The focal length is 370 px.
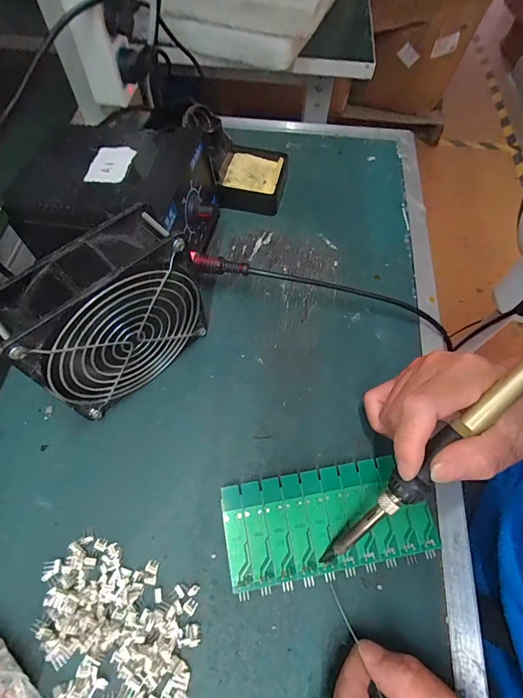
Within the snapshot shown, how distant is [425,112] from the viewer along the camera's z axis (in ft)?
5.356

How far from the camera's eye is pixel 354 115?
5.290 ft

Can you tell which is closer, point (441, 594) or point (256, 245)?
point (441, 594)

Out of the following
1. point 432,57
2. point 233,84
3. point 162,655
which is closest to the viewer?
point 162,655

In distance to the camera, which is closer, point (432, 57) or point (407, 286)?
point (407, 286)

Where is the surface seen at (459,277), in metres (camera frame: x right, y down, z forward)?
(0.717, -0.260, 1.337)

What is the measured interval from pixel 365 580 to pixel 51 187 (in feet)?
1.190

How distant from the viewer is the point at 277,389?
30.6 cm

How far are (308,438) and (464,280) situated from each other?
129.6 centimetres

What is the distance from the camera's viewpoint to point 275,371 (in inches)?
12.33

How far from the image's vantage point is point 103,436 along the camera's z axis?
0.927 feet

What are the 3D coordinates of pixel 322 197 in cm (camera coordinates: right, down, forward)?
(6.8, -16.8, 40.9)

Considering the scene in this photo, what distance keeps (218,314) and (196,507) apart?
0.521ft

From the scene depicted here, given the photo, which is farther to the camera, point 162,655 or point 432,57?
point 432,57

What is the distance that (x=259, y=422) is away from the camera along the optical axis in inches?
11.47

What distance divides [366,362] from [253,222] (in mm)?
188

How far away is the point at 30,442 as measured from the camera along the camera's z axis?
28.0 centimetres

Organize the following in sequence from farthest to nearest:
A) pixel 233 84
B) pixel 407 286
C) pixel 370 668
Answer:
1. pixel 233 84
2. pixel 407 286
3. pixel 370 668

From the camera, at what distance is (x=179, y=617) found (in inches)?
8.95

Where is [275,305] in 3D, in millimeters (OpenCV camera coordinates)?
(13, -41, 341)

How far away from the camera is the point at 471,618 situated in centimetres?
23.1

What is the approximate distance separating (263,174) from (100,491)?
337 mm

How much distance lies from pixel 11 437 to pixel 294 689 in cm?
25.5
